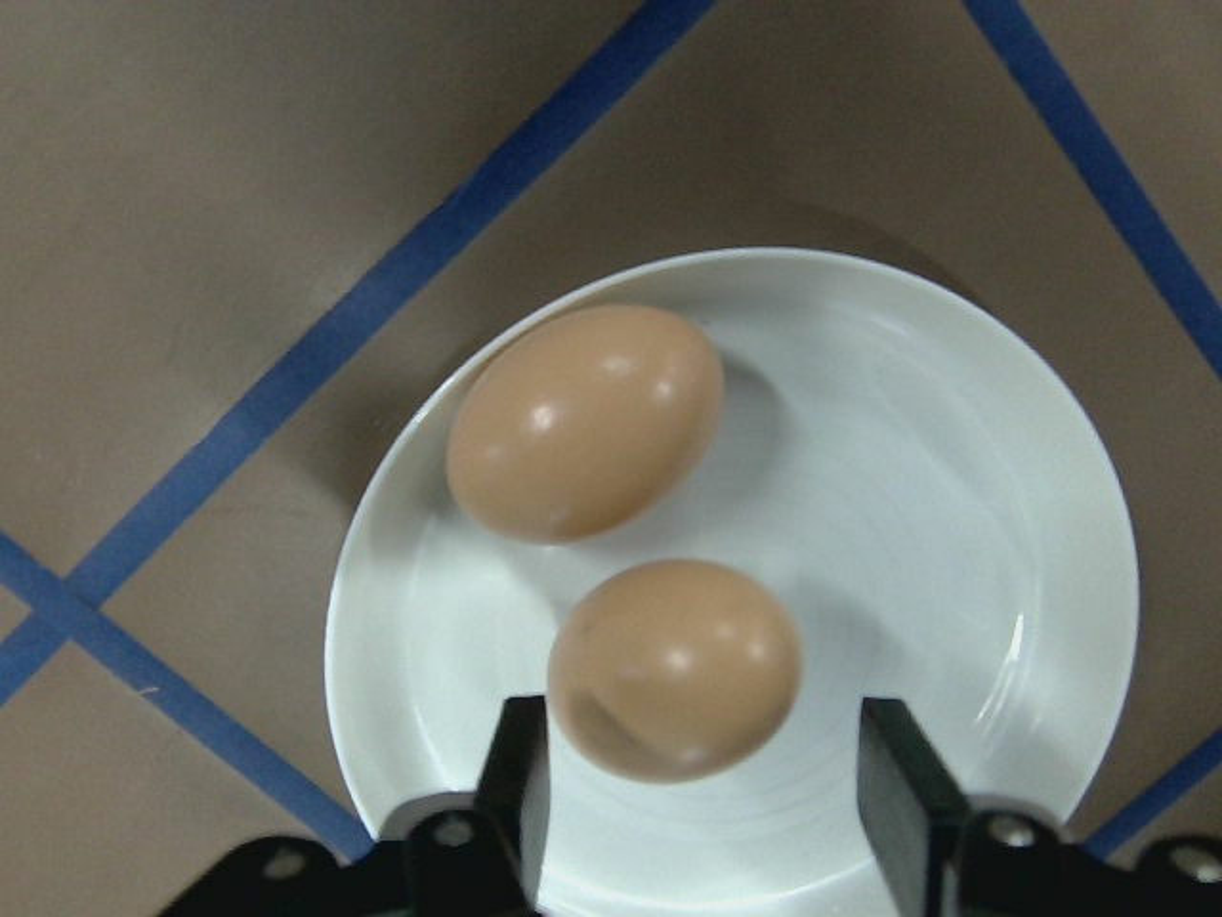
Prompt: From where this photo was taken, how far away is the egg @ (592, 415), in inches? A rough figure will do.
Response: It's 6 inches away.

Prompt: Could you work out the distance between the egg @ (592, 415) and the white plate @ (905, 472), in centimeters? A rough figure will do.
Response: 8 centimeters

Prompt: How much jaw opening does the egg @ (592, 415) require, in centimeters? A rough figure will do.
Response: Just about 4 centimeters.

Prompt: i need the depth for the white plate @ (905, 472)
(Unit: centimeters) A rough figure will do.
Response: 20 centimeters or so.

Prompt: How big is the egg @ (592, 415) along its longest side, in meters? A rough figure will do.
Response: Maybe 0.06 meters.

